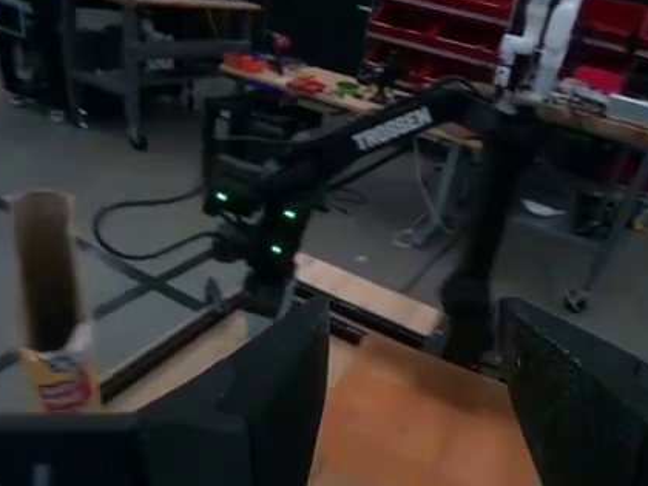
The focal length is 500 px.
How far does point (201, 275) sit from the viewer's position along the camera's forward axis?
259.7 cm

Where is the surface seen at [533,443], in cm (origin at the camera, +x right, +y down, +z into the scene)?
(3.8, 3.6, 8.6)

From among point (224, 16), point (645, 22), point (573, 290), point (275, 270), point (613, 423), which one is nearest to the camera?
point (613, 423)

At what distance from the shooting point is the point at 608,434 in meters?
0.063

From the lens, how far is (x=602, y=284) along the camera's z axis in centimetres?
304.1

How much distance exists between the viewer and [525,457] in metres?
0.656

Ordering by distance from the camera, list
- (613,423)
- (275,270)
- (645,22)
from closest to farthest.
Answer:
(613,423) → (275,270) → (645,22)

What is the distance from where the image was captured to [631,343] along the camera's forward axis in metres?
2.510

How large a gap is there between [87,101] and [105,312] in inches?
102.37

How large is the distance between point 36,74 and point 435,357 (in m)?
4.407

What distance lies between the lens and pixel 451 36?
4719 mm

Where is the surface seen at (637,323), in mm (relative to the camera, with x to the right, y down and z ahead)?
(1810, 465, 2702)

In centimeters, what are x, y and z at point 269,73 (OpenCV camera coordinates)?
(-37.7, -119.7, 356.2)

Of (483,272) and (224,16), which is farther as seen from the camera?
(224,16)

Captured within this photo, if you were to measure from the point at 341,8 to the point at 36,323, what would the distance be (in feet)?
16.202

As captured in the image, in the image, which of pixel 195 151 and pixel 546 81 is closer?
pixel 546 81

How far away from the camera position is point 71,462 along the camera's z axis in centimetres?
3.6

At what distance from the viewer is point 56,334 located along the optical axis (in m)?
0.355

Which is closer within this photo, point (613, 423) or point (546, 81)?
point (613, 423)

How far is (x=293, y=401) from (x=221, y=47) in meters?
4.718

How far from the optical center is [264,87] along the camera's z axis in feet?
11.228

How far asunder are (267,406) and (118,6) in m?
4.392

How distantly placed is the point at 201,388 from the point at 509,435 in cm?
72.5
